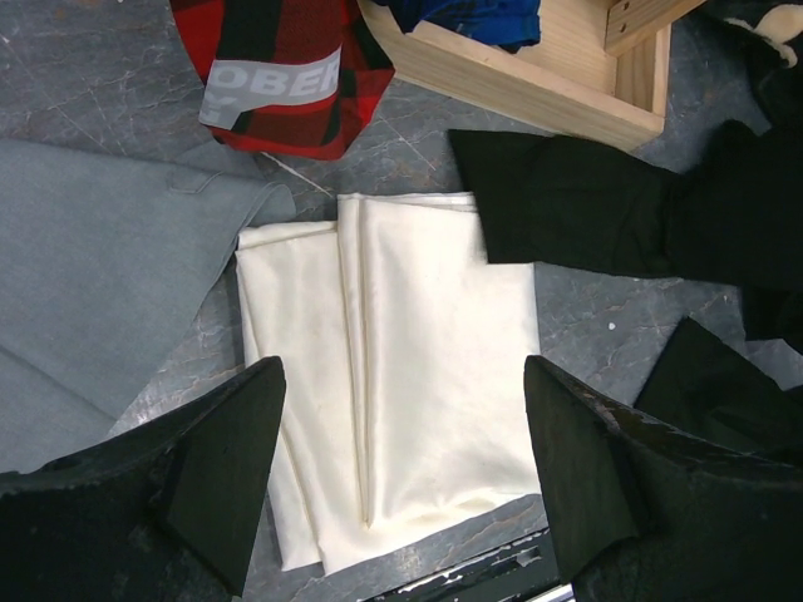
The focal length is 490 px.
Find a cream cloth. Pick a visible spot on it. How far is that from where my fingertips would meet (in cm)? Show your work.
Where the fingertips would meet: pixel (401, 363), depth ≈ 14.9 cm
Cream cloth: pixel (403, 337), depth ≈ 34.9 cm
Ahead = object depth - fingertip depth = 34.9 - 14.9 = 20.0 cm
Right of the fingertips ≈ -0.2 cm
Down from the fingertips ≈ 0.8 cm
Straight-line distance = √(ahead² + right² + down²) = √(20.0² + (-0.2)² + 0.8²) = 20.0 cm
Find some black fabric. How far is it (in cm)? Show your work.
Position in the image: (567, 201)
Edges: (555, 262), (567, 137)
Span in the image = √((567 - 555)² + (262 - 137)²) = 126 px
True span ≈ 11.0 cm
Distance from the camera = focal length · true span / span in the image = 490 · 11.0 / 126 = 42.8 cm
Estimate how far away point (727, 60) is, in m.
0.542
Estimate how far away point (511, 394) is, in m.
0.387
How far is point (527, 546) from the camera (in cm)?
39.3
